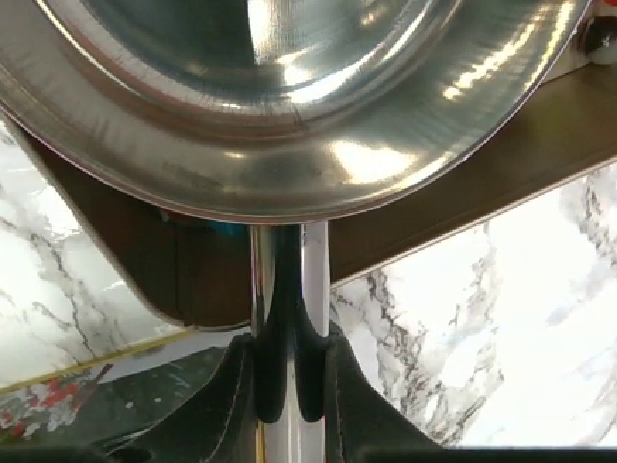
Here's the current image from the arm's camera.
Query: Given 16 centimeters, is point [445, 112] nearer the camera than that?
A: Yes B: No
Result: A
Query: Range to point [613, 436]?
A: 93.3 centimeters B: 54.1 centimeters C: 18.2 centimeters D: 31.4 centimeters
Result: D
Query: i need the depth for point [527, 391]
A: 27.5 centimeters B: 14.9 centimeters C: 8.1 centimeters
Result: A
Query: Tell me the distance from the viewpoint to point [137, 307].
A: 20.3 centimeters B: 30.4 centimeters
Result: A
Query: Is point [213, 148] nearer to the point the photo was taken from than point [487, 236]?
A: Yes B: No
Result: A
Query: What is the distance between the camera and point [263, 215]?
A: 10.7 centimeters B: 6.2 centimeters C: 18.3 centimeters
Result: A
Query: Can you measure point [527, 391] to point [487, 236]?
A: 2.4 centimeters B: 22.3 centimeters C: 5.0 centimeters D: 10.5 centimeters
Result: D
